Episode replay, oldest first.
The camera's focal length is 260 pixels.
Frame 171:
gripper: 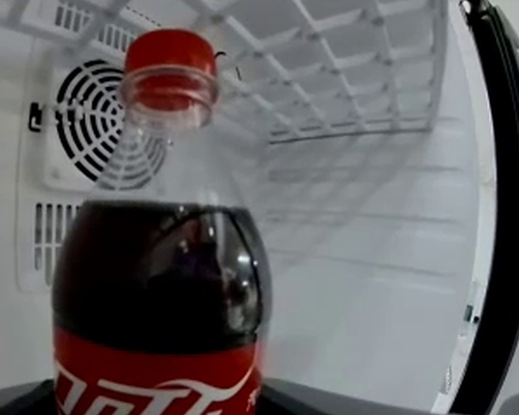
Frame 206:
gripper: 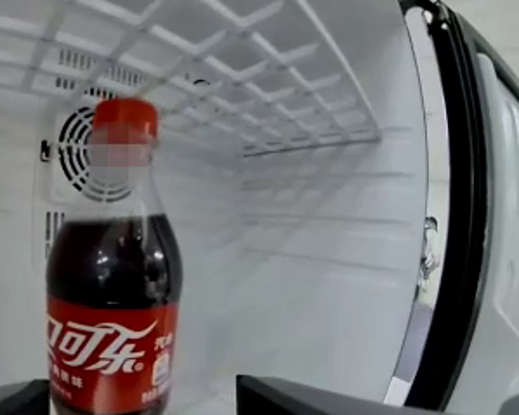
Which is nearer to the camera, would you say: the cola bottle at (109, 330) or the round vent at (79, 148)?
Depth-wise, of the cola bottle at (109, 330) and the round vent at (79, 148), the nearer is the cola bottle.
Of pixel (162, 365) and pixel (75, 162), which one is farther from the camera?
When pixel (75, 162) and pixel (162, 365) are compared by camera distance, the farther is pixel (75, 162).
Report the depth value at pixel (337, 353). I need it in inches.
Measured from the camera, pixel (337, 353) is 9.9 inches away.
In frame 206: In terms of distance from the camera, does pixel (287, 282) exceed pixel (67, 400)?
yes
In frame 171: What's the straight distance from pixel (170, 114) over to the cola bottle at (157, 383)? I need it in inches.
The distance separating pixel (170, 114) and the cola bottle at (157, 383) is roughly 2.4 inches.
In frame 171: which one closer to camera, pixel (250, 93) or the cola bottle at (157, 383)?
Between pixel (250, 93) and the cola bottle at (157, 383), the one more in the foreground is the cola bottle at (157, 383).
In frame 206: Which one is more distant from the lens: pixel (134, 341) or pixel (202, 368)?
From the camera's viewpoint, the farther of pixel (134, 341) and pixel (202, 368) is pixel (202, 368).
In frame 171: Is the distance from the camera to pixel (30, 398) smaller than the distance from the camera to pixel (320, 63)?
yes
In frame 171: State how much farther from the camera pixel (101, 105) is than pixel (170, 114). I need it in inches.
The extra depth of pixel (101, 105) over pixel (170, 114) is 2.5 inches.
